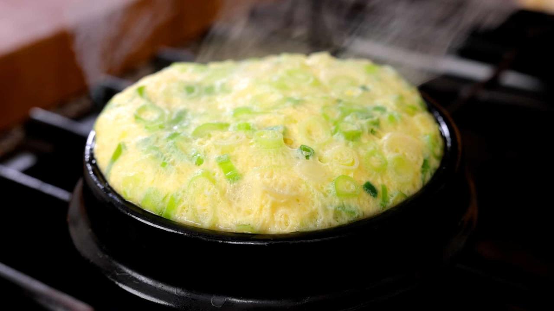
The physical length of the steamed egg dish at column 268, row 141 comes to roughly 13 centimeters.
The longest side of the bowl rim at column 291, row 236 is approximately 12 centimeters.
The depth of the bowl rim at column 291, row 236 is 23 centimeters.
